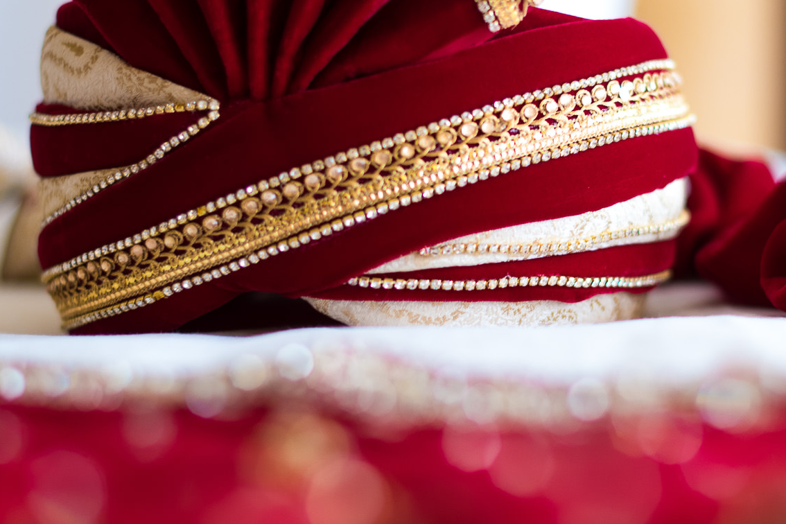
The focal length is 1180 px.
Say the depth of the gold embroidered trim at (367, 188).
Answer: Around 43.9 cm.
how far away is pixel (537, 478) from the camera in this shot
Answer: Pixel (537, 478) sits about 29.5 cm away.
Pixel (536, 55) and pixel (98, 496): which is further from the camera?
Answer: My answer is pixel (536, 55).
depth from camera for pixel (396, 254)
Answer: It's roughly 44.3 cm from the lens.
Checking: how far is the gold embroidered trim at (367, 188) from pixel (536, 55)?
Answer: Roughly 8.5 cm in a straight line.
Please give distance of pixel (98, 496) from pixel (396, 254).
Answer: Close to 17.2 cm.
